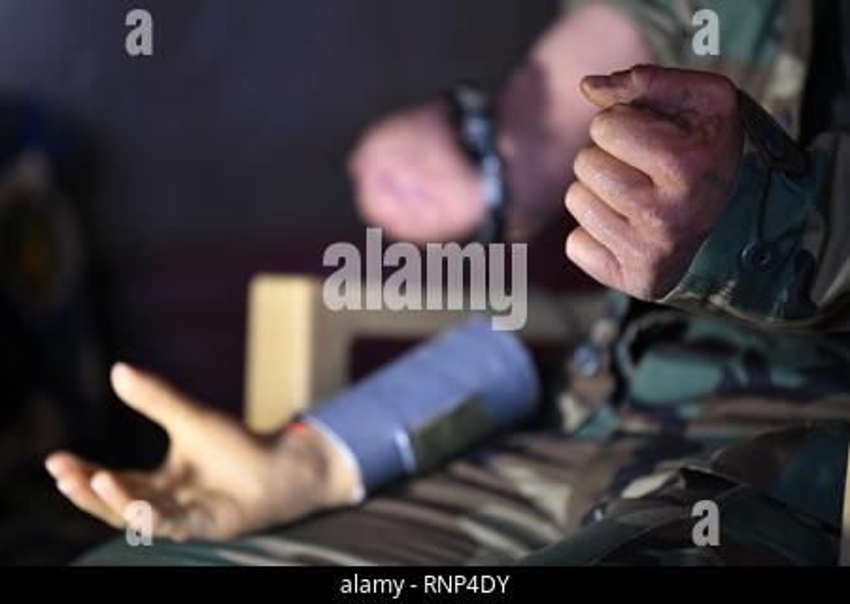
<question>Tell me the distance from the viewpoint to the black wristwatch @ column 482, row 153. Use m. Tell me briefly.</question>
<answer>0.978m or so.</answer>
